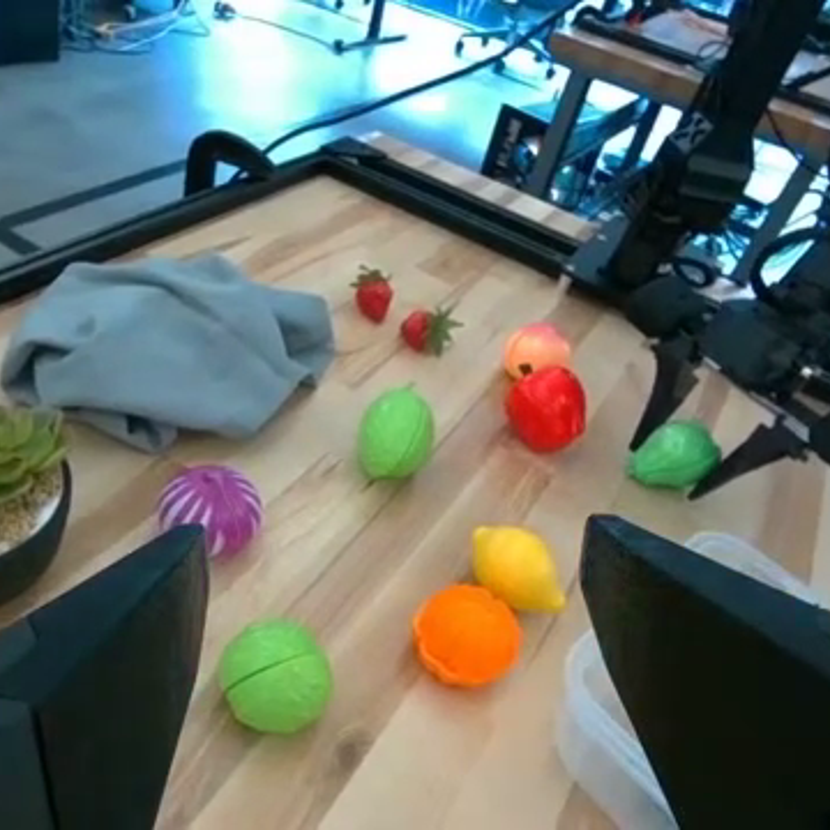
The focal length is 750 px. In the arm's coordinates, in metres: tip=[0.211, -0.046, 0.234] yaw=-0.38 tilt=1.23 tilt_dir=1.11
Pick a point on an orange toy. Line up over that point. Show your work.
Orange toy: at (466, 630)
Going straight down, the gripper lands: below the picture
Gap right in the picture ≈ 0.115 m
Gap up in the picture ≈ 0.147 m
Picture right, in the arm's axes = (cos(yaw), sin(yaw)) = (cos(-0.38), sin(-0.38)) = (0.929, -0.371)
Picture up, in the arm's axes = (-sin(yaw), cos(yaw)) = (0.371, 0.929)
Move = gap right × picture right + gap up × picture up = 0.115 × (0.929, -0.371) + 0.147 × (0.371, 0.929) = (0.161, 0.094) m
Goal = tip + move = (0.211, -0.046) + (0.161, 0.094) = (0.372, 0.048) m
Length of the move = √(0.161² + 0.094²) = 0.186 m
Lined up before the move (within 0.02 m)? 0.186 ≥ 0.02, so no
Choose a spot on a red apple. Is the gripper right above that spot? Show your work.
Red apple: at (549, 400)
Going straight down, the gripper lands: below the picture
Gap right in the picture ≈ 0.199 m
Gap up in the picture ≈ 0.340 m
Picture right, in the arm's axes = (cos(yaw), sin(yaw)) = (cos(-0.38), sin(-0.38)) = (0.929, -0.371)
Picture up, in the arm's axes = (-sin(yaw), cos(yaw)) = (0.371, 0.929)
Move = gap right × picture right + gap up × picture up = 0.199 × (0.929, -0.371) + 0.340 × (0.371, 0.929) = (0.311, 0.242) m
Goal = tip + move = (0.211, -0.046) + (0.311, 0.242) = (0.522, 0.196) m
Length of the move = √(0.311² + 0.242²) = 0.394 m
Lined up (within 0.02 m)? 0.394 ≥ 0.02, so no
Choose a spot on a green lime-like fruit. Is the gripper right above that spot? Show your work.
Green lime-like fruit: at (273, 665)
Going straight down, the gripper lands: below the picture
Gap right in the picture ≈ 0.018 m
Gap up in the picture ≈ 0.113 m
Picture right, in the arm's axes = (cos(yaw), sin(yaw)) = (cos(-0.38), sin(-0.38)) = (0.929, -0.371)
Picture up, in the arm's axes = (-sin(yaw), cos(yaw)) = (0.371, 0.929)
Move = gap right × picture right + gap up × picture up = 0.018 × (0.929, -0.371) + 0.113 × (0.371, 0.929) = (0.059, 0.098) m
Goal = tip + move = (0.211, -0.046) + (0.059, 0.098) = (0.270, 0.052) m
Length of the move = √(0.059² + 0.098²) = 0.114 m
Lined up (within 0.02 m)? 0.114 ≥ 0.02, so no
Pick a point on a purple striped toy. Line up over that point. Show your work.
Purple striped toy: at (210, 496)
Going straight down, the gripper lands: below the picture
Gap right in the picture ≈ -0.021 m
Gap up in the picture ≈ 0.207 m
Picture right, in the arm's axes = (cos(yaw), sin(yaw)) = (cos(-0.38), sin(-0.38)) = (0.929, -0.371)
Picture up, in the arm's axes = (-sin(yaw), cos(yaw)) = (0.371, 0.929)
Move = gap right × picture right + gap up × picture up = -0.021 × (0.929, -0.371) + 0.207 × (0.371, 0.929) = (0.057, 0.200) m
Goal = tip + move = (0.211, -0.046) + (0.057, 0.200) = (0.268, 0.154) m
Length of the move = √(0.057² + 0.200²) = 0.208 m
Lined up before the move (within 0.02 m)? 0.208 ≥ 0.02, so no
